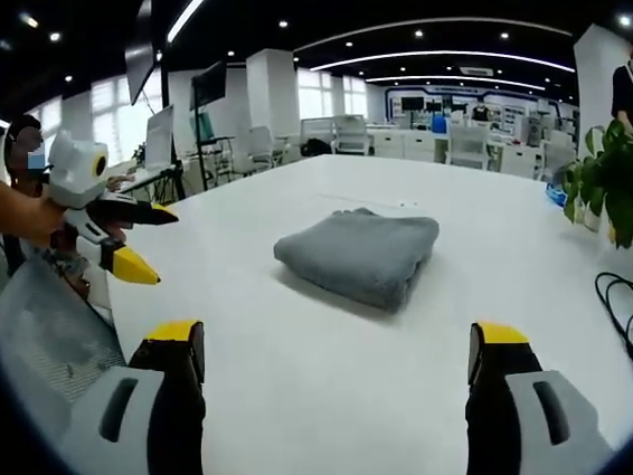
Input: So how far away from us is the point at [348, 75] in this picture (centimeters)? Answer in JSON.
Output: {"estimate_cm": 549.0}
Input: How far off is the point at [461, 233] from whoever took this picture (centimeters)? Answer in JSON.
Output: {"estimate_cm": 40.0}
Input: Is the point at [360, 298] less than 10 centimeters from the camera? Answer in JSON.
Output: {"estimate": false}
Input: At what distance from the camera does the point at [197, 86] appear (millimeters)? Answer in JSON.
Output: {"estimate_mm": 1614}
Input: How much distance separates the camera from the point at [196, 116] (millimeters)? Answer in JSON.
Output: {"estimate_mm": 1672}
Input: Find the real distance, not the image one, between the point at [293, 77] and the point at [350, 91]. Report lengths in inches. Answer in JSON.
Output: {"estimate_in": 83.7}
